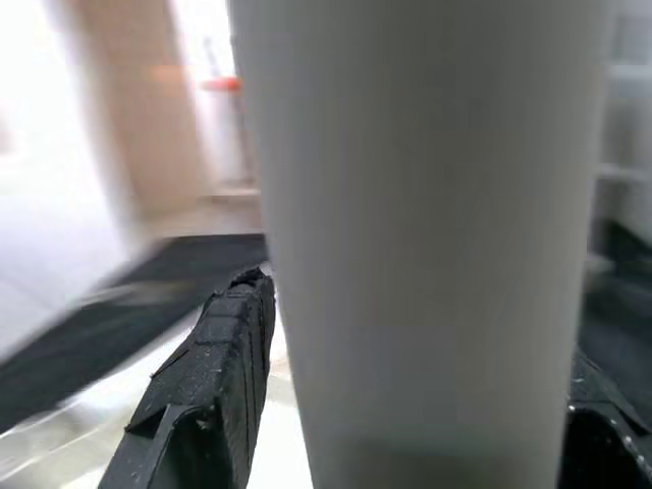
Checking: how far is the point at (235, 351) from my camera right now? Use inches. 2.7 inches
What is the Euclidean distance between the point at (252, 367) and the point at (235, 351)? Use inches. 0.3 inches
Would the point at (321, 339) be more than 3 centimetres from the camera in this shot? yes
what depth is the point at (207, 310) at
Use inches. 3.1 inches
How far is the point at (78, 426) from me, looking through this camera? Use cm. 31.3 centimetres
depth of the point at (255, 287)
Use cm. 8.6 centimetres
